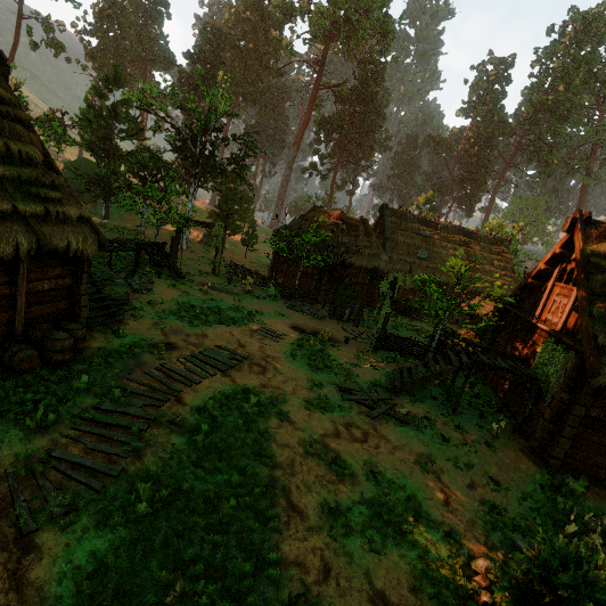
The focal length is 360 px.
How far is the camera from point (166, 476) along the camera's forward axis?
721 cm

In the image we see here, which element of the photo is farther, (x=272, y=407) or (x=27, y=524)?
(x=272, y=407)

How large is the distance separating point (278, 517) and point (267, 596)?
4.89 feet

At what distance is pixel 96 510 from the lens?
6127mm

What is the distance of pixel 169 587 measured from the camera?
553cm

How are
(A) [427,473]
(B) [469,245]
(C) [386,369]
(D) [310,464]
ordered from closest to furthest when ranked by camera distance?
(D) [310,464] < (A) [427,473] < (C) [386,369] < (B) [469,245]

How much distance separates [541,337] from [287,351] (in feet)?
32.3

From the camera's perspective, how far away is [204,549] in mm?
6224

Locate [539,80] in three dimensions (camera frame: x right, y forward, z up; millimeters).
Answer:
(35655, 57281, 33563)

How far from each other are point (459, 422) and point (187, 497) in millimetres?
9779

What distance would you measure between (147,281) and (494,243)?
3008 cm

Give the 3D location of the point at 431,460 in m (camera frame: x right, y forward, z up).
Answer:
(3.73, 10.69, -4.63)

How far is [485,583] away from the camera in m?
7.32

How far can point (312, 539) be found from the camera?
23.2ft

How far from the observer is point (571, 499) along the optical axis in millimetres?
10634

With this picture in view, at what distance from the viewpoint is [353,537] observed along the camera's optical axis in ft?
24.4

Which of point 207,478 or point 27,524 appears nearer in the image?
point 27,524

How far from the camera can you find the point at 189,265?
26261 millimetres

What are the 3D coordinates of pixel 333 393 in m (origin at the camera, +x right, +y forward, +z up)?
(1.04, 12.76, -3.20)

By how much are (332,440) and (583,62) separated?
73.5 metres

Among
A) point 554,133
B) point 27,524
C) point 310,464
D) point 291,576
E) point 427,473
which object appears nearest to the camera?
point 27,524

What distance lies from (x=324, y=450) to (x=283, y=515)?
2.41m

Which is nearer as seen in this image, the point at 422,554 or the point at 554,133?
the point at 422,554
